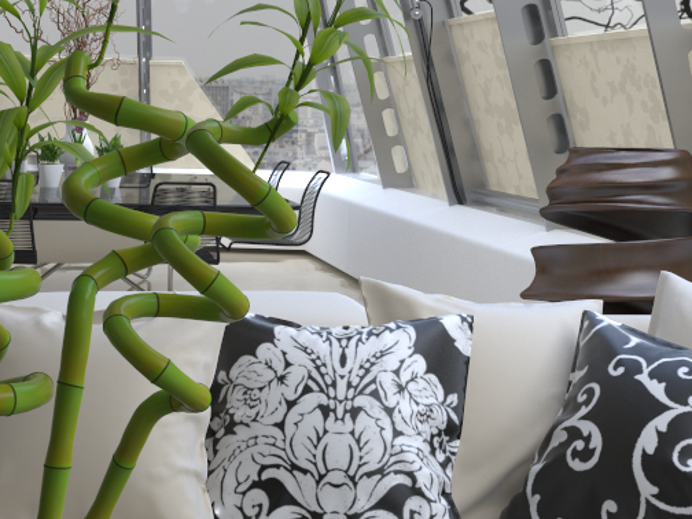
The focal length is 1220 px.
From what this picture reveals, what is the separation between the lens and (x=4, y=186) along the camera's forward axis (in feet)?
26.0

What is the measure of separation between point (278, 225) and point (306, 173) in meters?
10.4

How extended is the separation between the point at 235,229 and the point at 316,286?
832 cm

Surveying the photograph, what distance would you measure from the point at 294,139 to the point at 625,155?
7479mm

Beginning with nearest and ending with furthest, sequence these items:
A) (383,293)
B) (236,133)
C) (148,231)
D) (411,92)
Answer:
(236,133) < (148,231) < (383,293) < (411,92)

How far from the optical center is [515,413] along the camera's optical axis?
8.50 feet

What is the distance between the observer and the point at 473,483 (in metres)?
2.55

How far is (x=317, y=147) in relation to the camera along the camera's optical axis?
1135 centimetres

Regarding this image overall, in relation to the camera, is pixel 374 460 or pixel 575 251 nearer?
pixel 374 460

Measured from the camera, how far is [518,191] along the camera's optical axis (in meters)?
7.42

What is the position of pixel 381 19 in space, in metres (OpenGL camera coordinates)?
(0.27, 1.83, -9.21)

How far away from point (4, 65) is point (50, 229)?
20.9 ft

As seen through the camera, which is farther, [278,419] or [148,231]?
[278,419]

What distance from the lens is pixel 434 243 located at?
7.47 m

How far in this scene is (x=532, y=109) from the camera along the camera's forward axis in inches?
251

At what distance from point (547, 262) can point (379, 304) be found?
1.53 metres

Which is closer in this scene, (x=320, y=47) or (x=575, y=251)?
(x=320, y=47)

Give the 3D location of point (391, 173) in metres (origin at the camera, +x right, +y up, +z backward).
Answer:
(0.36, 0.67, -9.45)

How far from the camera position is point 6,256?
1.01 metres

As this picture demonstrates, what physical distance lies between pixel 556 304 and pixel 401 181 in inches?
261

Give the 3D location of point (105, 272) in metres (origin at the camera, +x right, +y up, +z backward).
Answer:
(-0.19, -0.01, -0.97)

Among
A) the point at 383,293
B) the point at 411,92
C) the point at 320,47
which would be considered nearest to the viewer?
the point at 320,47

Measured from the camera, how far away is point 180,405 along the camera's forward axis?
0.83 meters
